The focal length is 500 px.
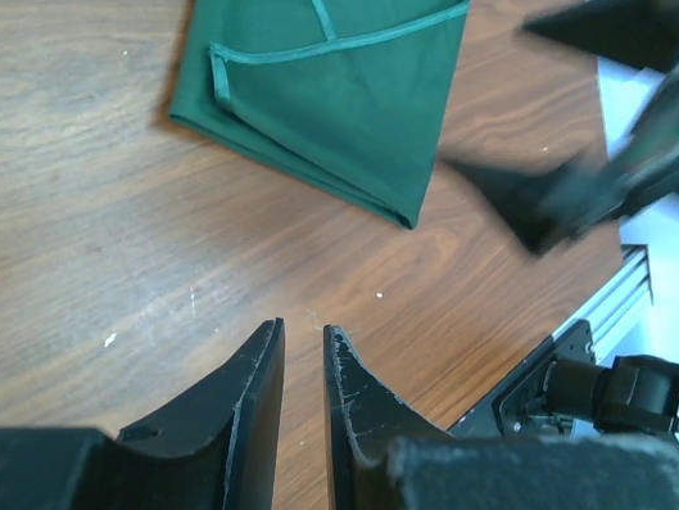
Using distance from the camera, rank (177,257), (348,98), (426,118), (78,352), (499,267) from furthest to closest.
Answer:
(499,267), (426,118), (348,98), (177,257), (78,352)

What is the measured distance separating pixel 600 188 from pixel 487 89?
0.357m

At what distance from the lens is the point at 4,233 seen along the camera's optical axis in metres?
0.256

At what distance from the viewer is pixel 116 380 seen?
11.62 inches

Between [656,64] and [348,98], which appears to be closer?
[656,64]

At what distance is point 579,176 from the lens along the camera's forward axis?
181 millimetres

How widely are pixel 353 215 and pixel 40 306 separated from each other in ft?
0.746

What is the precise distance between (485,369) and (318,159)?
11.78 inches

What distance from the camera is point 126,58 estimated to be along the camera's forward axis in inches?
11.33

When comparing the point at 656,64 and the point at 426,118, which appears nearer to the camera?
the point at 656,64

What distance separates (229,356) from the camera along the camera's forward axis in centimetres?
34.0

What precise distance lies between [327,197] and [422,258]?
0.119 metres

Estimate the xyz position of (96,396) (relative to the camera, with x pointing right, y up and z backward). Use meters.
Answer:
(-0.142, -0.082, -0.289)

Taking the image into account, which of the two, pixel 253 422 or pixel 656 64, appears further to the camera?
pixel 656 64

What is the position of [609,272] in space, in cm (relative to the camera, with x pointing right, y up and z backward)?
(36.9, -2.4, -68.8)

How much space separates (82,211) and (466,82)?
36.2 centimetres

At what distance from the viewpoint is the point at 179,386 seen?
0.319 meters

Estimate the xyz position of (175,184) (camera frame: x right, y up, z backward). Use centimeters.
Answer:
(-10.3, 4.4, -31.0)

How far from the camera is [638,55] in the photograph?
0.259 metres

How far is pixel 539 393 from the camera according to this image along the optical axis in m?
0.562

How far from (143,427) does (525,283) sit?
542 mm

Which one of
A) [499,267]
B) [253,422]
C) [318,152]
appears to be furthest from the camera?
[499,267]

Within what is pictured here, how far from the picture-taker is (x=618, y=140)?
2.137 feet
